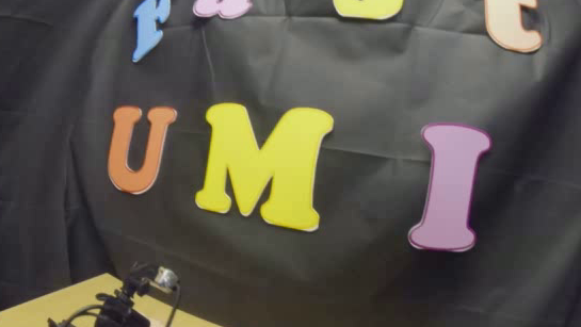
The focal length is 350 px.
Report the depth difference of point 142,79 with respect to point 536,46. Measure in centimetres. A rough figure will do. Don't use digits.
Forty centimetres.
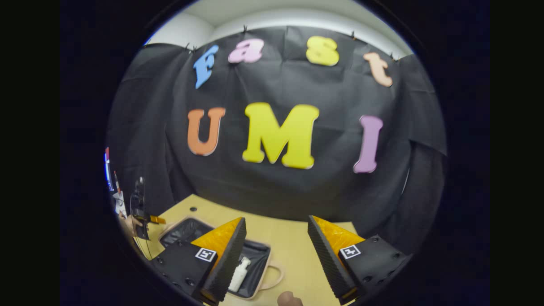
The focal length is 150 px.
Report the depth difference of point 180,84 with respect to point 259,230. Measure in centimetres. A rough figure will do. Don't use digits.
Twenty-four centimetres.
